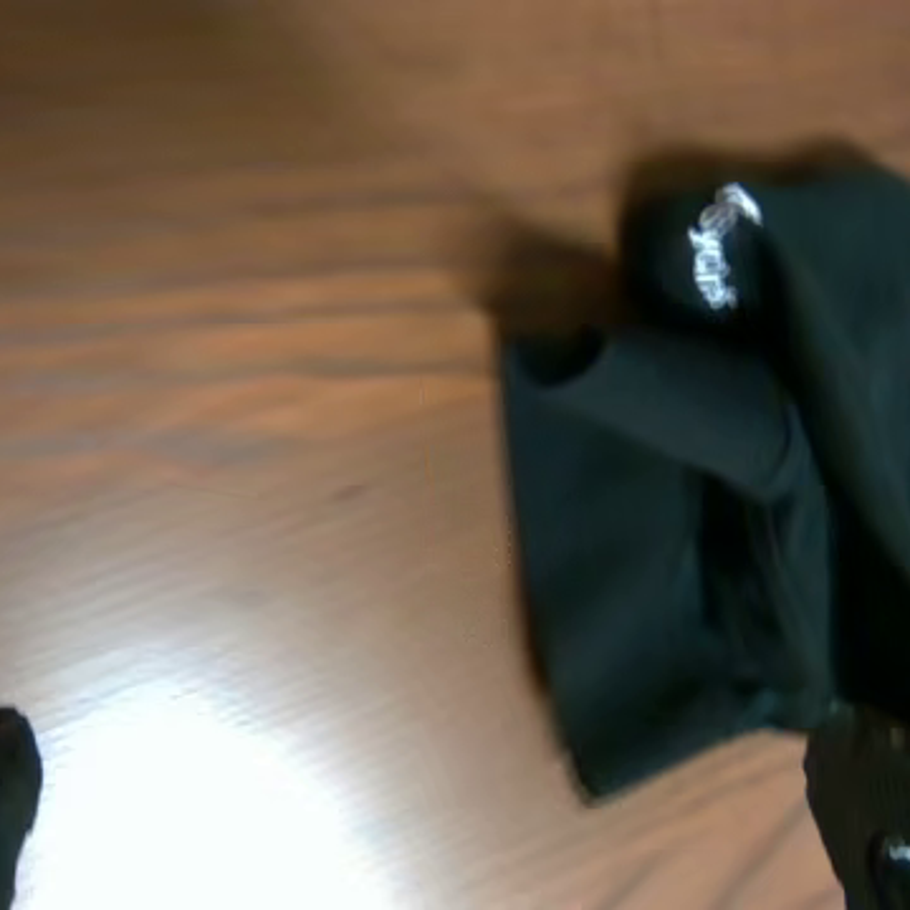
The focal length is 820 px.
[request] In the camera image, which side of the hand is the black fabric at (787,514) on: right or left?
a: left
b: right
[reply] b
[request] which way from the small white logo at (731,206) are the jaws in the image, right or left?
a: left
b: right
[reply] a
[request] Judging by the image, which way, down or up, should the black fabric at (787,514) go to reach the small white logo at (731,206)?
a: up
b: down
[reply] a
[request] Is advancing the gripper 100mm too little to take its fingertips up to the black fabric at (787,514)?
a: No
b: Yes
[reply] b
